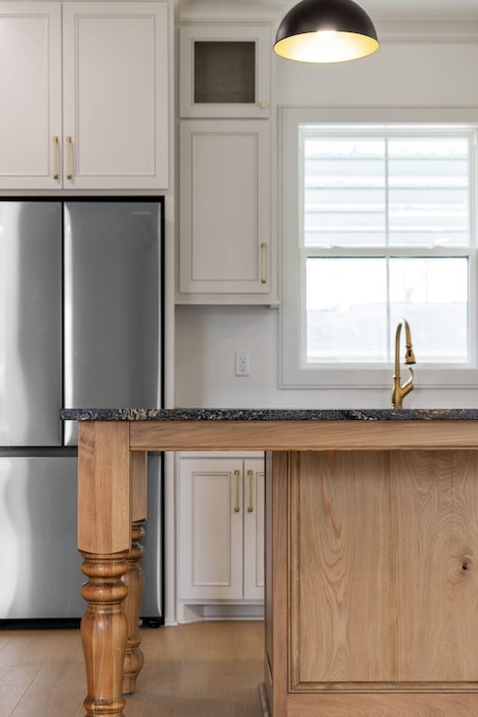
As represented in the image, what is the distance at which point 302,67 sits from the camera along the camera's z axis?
4358mm

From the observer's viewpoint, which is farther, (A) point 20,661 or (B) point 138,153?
(B) point 138,153

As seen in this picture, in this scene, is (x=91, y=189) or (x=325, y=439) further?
(x=91, y=189)

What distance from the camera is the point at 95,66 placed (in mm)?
3848

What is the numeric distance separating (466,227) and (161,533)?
2101 millimetres

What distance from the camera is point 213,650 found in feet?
11.2

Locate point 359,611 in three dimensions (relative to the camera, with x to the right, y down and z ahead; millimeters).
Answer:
(325, 684, 2423)

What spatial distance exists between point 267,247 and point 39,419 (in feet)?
4.17

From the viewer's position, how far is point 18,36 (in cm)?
384

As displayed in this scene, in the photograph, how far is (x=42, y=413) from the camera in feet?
12.2

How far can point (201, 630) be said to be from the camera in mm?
3734

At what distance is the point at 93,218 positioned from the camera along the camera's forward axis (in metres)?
3.75

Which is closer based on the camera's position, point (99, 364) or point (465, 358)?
point (99, 364)

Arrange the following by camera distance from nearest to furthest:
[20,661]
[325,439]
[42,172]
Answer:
[325,439]
[20,661]
[42,172]

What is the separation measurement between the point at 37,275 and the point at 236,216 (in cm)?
95

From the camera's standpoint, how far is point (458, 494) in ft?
7.96

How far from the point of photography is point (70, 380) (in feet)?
12.2

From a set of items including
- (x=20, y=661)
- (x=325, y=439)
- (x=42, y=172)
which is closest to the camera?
(x=325, y=439)

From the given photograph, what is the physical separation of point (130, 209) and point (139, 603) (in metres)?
1.69

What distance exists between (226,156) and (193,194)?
0.75 feet

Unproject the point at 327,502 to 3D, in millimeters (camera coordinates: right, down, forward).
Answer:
(240, 389, 2420)

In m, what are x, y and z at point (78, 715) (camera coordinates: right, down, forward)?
(-0.47, 1.05, 2.59)

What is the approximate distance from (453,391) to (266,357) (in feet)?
3.00
